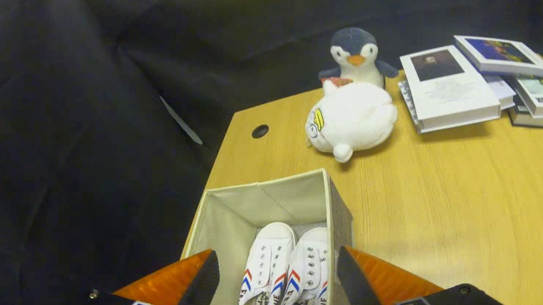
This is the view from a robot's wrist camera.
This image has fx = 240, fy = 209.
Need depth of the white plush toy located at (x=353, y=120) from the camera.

42.4 cm.

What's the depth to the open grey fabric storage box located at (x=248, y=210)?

38.1 cm.

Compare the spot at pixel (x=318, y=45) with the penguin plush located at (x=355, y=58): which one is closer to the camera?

The penguin plush located at (x=355, y=58).

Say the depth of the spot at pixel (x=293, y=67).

75.7 cm.

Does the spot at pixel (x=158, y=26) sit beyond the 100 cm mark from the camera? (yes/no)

No.

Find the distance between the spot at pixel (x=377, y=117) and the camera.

41.3 cm.

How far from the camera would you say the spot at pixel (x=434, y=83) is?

39.9 cm.

